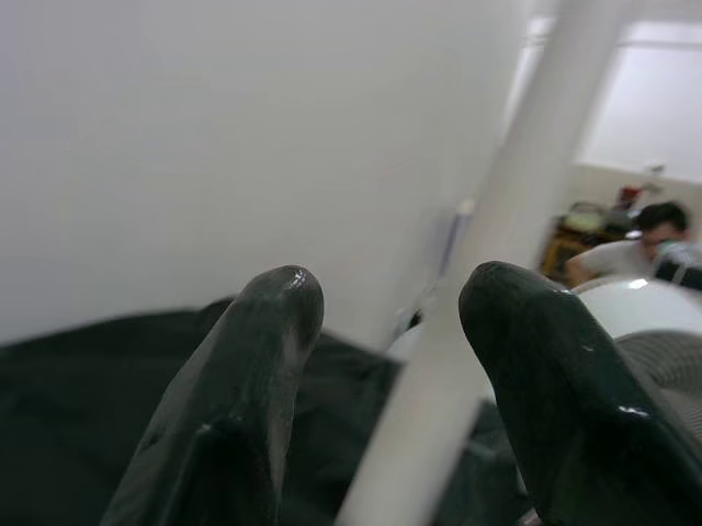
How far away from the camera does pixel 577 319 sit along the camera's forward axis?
69 mm

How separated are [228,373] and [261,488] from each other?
1.7 cm

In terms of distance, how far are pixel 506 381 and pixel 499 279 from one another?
2.0 centimetres

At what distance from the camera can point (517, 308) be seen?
7.8 centimetres

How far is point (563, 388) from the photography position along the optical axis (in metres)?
0.062

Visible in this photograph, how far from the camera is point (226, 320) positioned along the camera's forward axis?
7.3cm

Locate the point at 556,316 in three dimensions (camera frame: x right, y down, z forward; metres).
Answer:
(0.032, 0.009, 0.070)

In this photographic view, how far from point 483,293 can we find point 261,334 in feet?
0.158

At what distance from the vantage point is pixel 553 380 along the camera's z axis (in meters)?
0.064

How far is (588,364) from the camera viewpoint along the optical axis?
0.060 meters

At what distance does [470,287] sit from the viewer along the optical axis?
10.0 cm

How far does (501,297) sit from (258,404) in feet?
0.164

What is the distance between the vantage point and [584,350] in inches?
2.47

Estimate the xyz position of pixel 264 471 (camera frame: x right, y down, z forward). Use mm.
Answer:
(-12, 29, 60)

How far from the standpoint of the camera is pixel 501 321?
0.083 m

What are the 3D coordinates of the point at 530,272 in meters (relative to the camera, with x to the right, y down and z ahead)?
(0.036, 0.002, 0.090)

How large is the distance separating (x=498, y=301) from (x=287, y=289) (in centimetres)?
4.0
